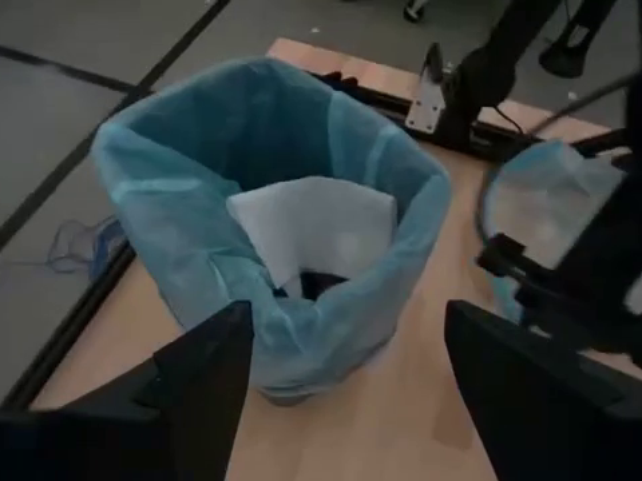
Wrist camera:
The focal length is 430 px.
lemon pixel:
lemon not found
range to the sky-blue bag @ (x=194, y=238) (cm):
27.1
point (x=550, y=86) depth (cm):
233.8
